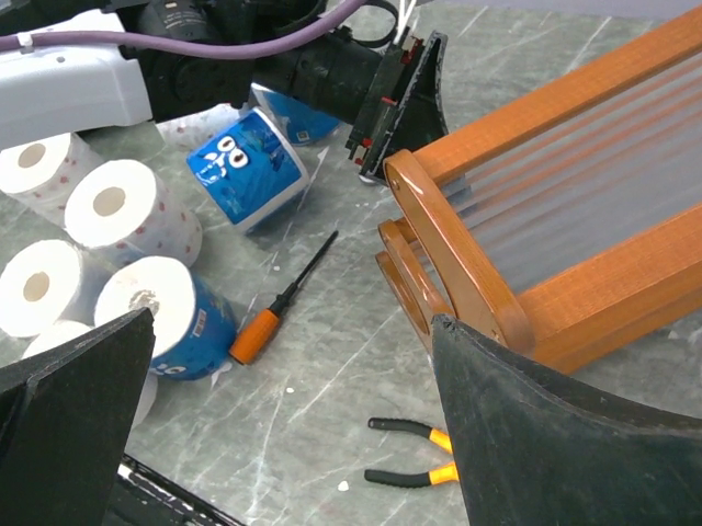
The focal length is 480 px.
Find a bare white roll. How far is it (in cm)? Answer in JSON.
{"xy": [132, 224], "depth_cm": 49.4}
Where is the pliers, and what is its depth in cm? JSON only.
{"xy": [442, 476], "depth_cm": 42.1}
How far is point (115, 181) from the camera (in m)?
0.52
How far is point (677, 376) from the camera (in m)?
0.42
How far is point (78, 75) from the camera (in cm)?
28.0
